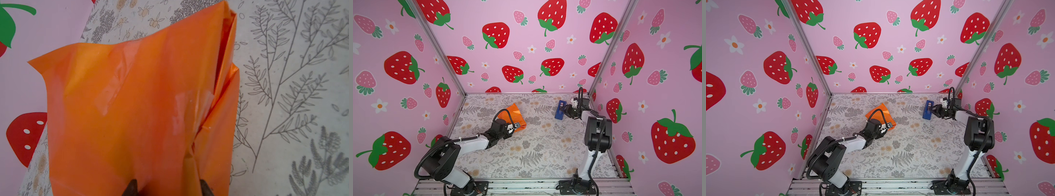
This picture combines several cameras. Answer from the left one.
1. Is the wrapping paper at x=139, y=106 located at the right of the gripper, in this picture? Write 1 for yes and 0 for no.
0
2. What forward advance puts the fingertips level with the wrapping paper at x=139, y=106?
That'd be 0.029 m.
